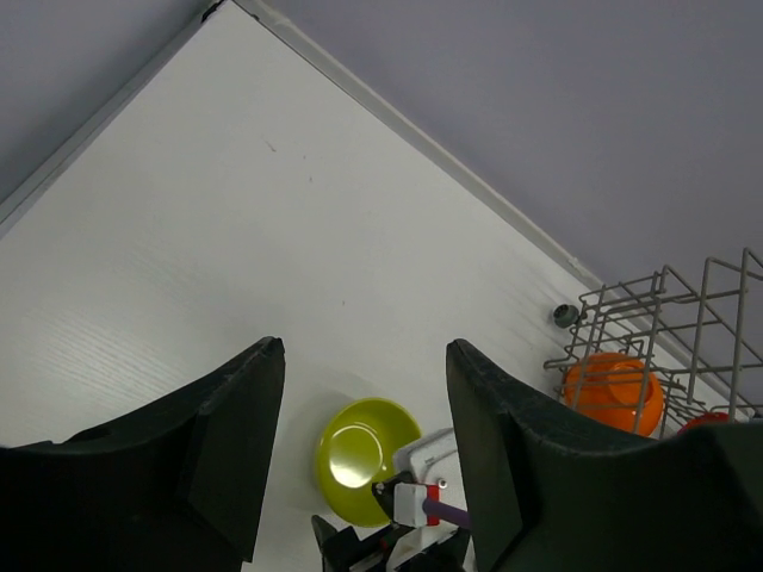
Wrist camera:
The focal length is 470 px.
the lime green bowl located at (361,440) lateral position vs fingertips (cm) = left: 1.7
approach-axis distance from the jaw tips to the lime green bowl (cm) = 9.8
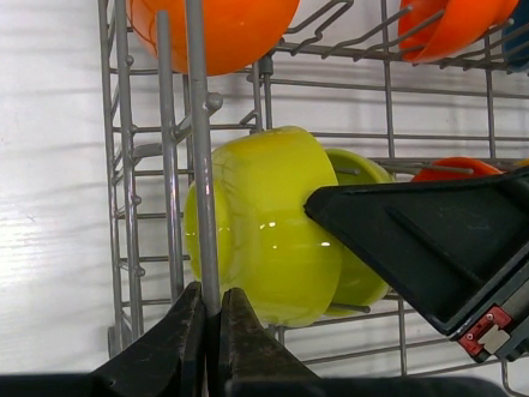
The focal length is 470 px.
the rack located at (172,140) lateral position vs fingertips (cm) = left: 1.5
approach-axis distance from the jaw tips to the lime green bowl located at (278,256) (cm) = 4.9
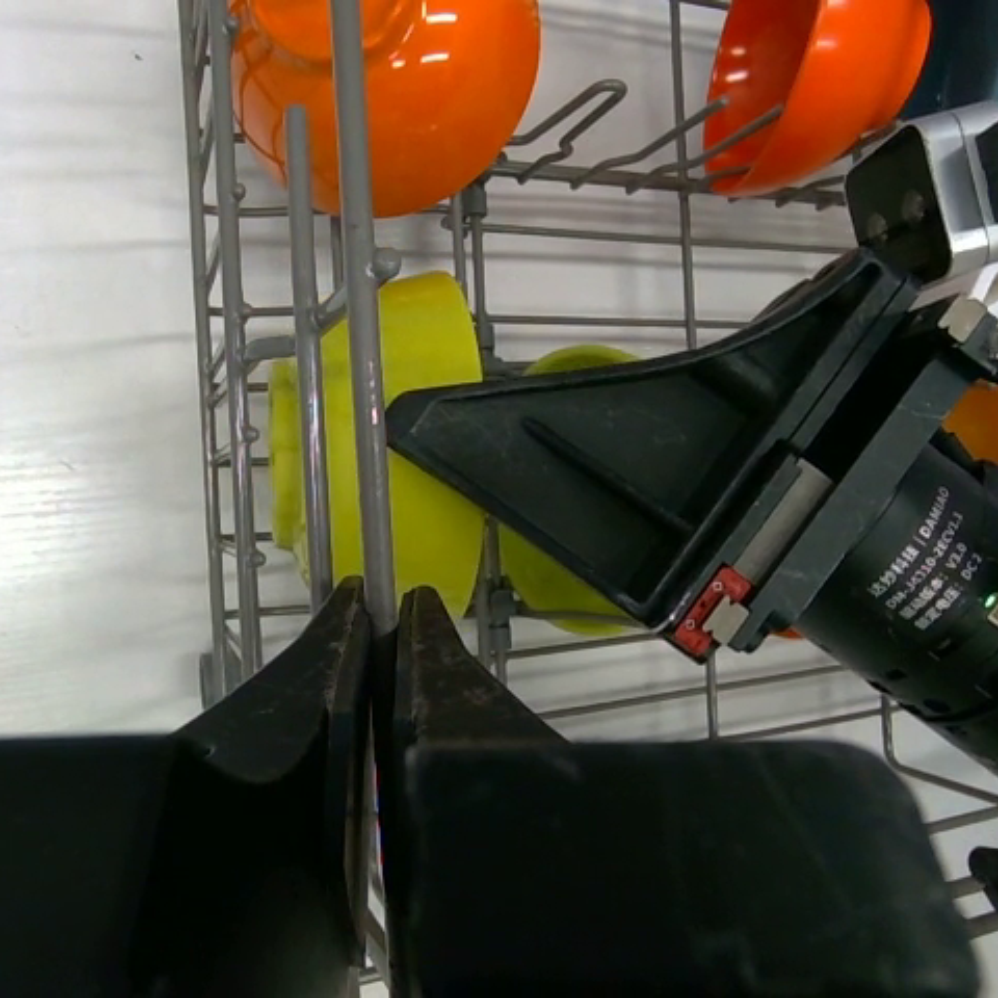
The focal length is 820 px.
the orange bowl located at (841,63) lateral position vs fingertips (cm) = right: 15.1
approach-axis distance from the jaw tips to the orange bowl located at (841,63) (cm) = 21.7
